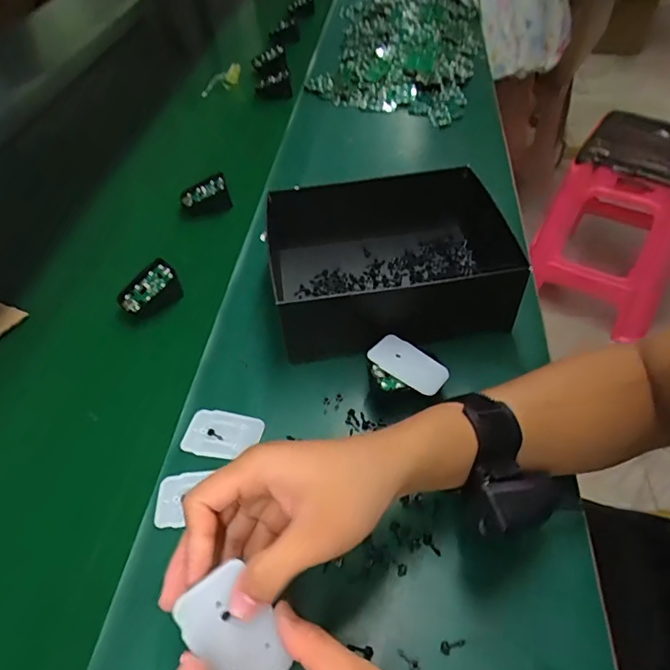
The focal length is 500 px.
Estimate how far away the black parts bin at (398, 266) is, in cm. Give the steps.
Edge pixels: (270, 279), (519, 243)
Physical size ≈ 26.5 cm
Apparent size = √((519 - 270)² + (279 - 243)²) = 252 px
Depth = focal length · physical size / apparent size = 500 · 26.5 / 252 = 52.6 cm
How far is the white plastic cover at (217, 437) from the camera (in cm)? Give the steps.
Edge pixels: (187, 428), (258, 442)
Physical size ≈ 6.5 cm
Apparent size = √((258 - 187)² + (442 - 428)²) = 72 px
Depth = focal length · physical size / apparent size = 500 · 6.5 / 72 = 45.1 cm
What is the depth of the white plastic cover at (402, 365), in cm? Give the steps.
Edge pixels: (374, 345), (442, 387)
Physical size ≈ 7.1 cm
Apparent size = √((442 - 374)² + (387 - 345)²) = 80 px
Depth = focal length · physical size / apparent size = 500 · 7.1 / 80 = 44.4 cm
